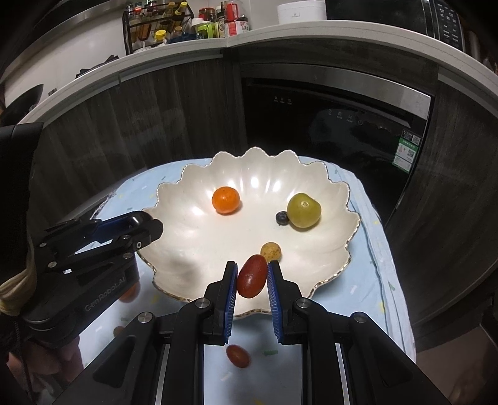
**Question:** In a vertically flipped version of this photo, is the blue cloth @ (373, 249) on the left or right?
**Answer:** right

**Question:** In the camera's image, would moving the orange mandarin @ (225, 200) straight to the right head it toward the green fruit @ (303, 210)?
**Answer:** yes

